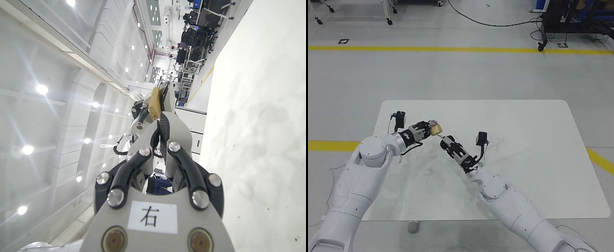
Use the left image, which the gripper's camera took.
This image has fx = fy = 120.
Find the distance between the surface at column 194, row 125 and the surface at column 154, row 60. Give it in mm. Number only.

5718

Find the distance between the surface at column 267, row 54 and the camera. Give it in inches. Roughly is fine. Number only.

7

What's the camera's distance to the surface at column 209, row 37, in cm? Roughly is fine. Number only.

384

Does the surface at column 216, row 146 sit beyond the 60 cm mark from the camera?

No

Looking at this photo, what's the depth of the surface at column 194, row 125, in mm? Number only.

2143

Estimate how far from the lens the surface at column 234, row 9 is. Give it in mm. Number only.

2230

